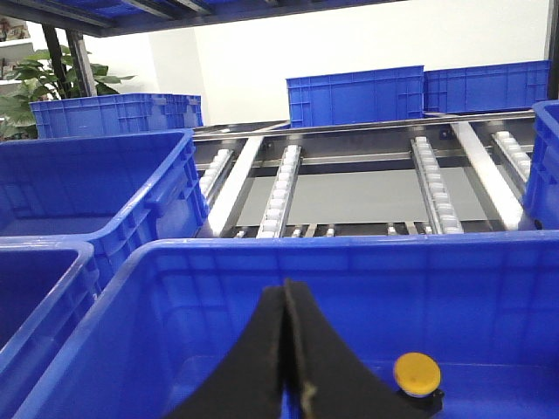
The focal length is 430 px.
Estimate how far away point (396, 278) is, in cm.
39.7
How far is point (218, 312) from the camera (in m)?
0.453
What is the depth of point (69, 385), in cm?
31.0
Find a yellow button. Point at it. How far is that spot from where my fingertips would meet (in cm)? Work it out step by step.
Where the fingertips would meet: pixel (285, 316), depth ≈ 11.7 cm
Yellow button: pixel (416, 370), depth ≈ 35.8 cm
Ahead = object depth - fingertip depth = 35.8 - 11.7 = 24.1 cm
Right of the fingertips ≈ 11.0 cm
Down from the fingertips ≈ 11.0 cm
Distance = √(ahead² + right² + down²) = √(24.1² + 11.0² + 11.0²) = 28.7 cm
